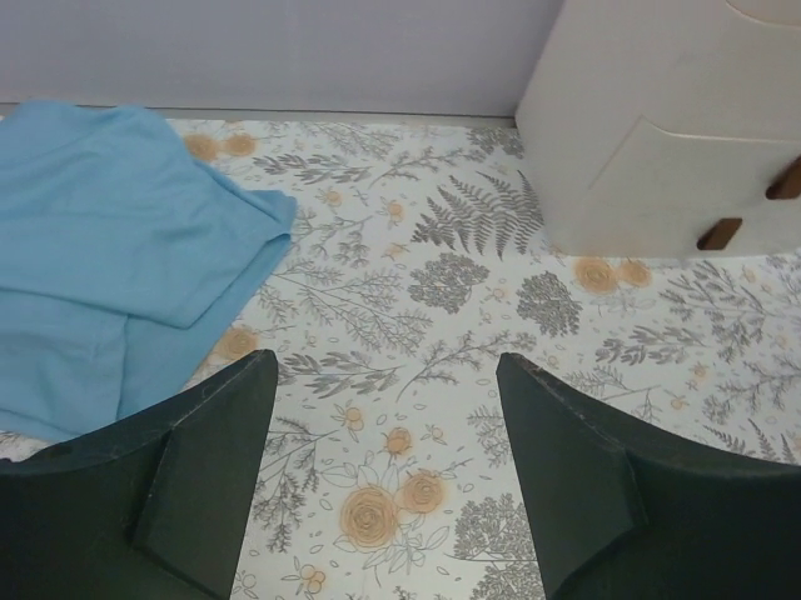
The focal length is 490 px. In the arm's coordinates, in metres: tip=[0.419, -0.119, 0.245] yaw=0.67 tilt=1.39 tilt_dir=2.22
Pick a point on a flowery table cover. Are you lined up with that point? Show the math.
Flowery table cover: pixel (421, 271)
Going straight down, the gripper lands at: (342, 484)
Offset right in the picture ≈ 0.058 m
Offset up in the picture ≈ 0.176 m
Picture right, in the arm's axes = (cos(yaw), sin(yaw)) = (cos(0.67), sin(0.67)) = (0.784, 0.621)
Picture up, in the arm's axes = (-sin(yaw), cos(yaw)) = (-0.621, 0.784)
Move = offset right * picture right + offset up * picture up = 0.058 * (0.784, 0.621) + 0.176 * (-0.621, 0.784) = (-0.064, 0.174) m
New position = tip + move = (0.419, -0.119) + (-0.064, 0.174) = (0.355, 0.055) m
Length of the move = sqrt((-0.064)^2 + 0.174^2) = 0.185 m
Lined up (within 0.02 m)? 0.185 >= 0.02, so no
